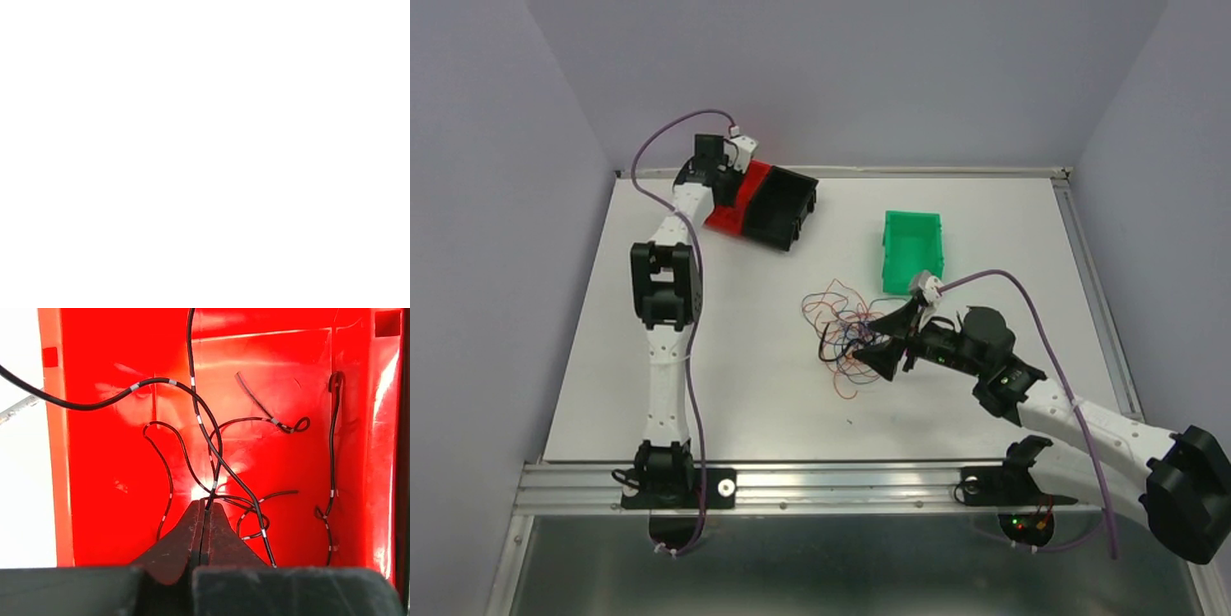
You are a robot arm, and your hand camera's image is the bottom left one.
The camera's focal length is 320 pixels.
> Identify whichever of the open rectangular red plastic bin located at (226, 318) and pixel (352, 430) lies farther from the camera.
Probably the open rectangular red plastic bin located at (226, 318).
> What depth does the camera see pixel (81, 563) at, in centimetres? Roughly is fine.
Looks like 13 cm.
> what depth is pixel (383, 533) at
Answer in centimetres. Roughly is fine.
I'd say 9 cm.
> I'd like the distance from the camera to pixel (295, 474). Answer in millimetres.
172 mm, roughly.
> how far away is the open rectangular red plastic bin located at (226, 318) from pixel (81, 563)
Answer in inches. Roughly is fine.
About 5 in.
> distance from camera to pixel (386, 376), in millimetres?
It's 92 mm away.
